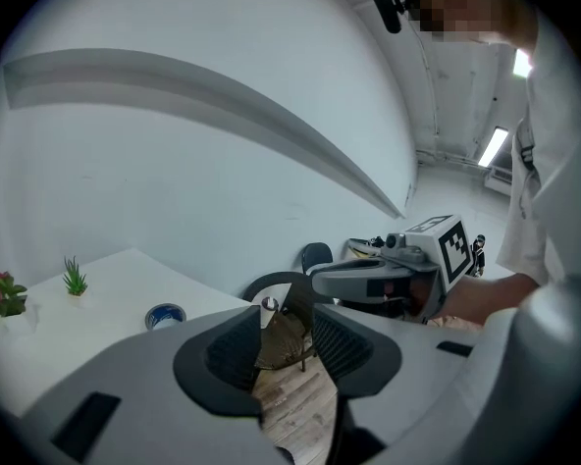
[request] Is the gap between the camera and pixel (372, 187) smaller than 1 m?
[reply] No.
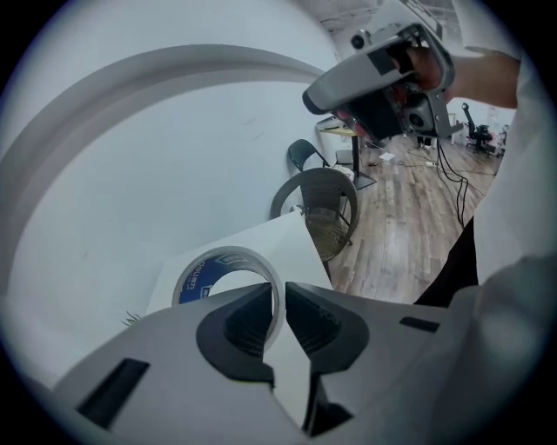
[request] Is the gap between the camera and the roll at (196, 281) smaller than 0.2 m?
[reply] Yes.
